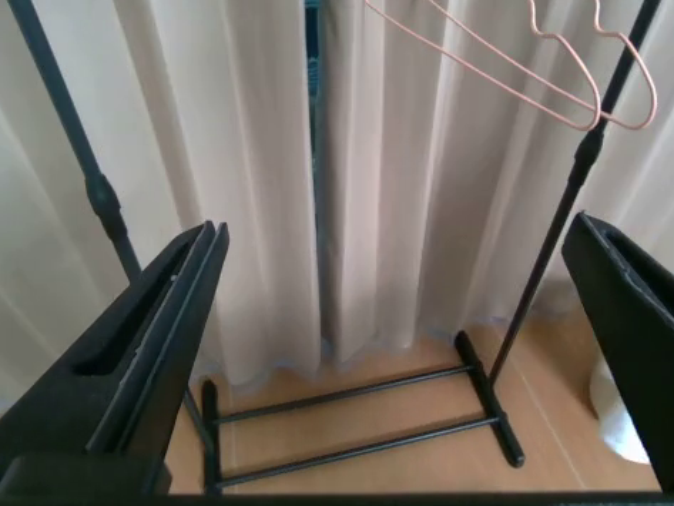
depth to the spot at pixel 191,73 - 28.5in
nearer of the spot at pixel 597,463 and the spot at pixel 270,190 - The spot at pixel 270,190
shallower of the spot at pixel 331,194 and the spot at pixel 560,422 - The spot at pixel 331,194
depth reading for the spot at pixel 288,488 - 45.0in
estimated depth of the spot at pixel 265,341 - 50.9in
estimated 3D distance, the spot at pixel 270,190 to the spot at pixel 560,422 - 39.4in
